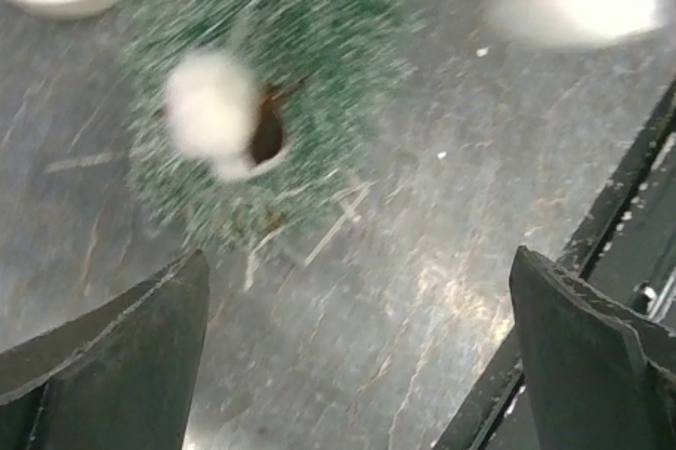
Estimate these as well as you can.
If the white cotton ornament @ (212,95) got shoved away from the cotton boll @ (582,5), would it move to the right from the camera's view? no
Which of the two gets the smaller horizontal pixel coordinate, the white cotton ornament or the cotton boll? the white cotton ornament
